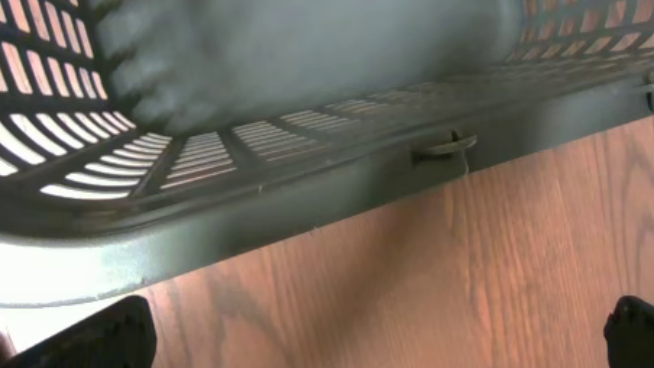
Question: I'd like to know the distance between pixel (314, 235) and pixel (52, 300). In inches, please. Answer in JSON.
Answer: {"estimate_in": 12.4}

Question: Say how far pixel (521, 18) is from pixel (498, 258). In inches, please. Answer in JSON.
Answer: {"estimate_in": 9.7}

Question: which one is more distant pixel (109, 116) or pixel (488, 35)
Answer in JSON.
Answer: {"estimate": "pixel (488, 35)"}

